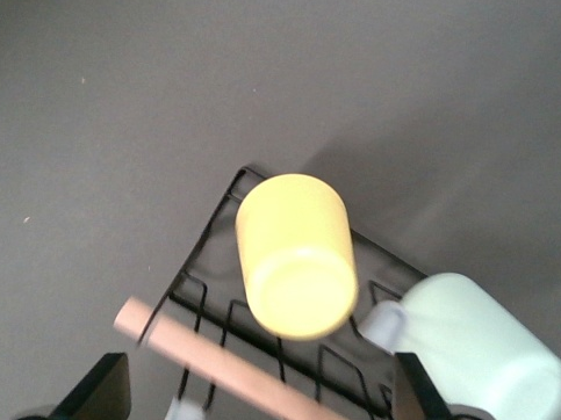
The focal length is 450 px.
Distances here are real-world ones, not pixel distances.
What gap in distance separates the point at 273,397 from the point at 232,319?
0.600 ft

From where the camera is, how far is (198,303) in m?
0.390

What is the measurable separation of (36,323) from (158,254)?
0.129 m

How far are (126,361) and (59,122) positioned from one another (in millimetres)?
275

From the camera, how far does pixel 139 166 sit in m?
0.368

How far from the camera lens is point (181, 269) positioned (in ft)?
1.254

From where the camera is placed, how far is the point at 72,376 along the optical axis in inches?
15.99

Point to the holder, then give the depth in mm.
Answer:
[221, 221], 376 mm

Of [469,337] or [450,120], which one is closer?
[469,337]

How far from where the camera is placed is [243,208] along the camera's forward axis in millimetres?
273

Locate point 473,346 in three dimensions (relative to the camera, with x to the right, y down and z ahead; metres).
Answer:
(0.106, 0.075, 0.246)

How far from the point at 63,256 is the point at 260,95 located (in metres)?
0.216

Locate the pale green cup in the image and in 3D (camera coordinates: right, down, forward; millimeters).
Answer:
[481, 354], at (108, 78, 240)

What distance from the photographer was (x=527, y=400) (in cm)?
23.1

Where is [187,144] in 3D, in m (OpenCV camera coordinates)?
(-0.075, -0.053, 0.364)

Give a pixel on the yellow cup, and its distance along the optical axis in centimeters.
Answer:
(296, 255), 22.1 centimeters

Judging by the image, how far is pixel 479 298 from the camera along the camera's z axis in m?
0.274

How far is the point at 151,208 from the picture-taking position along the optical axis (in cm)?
37.5

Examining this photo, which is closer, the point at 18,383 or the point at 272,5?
the point at 272,5

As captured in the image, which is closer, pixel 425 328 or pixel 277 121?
pixel 425 328
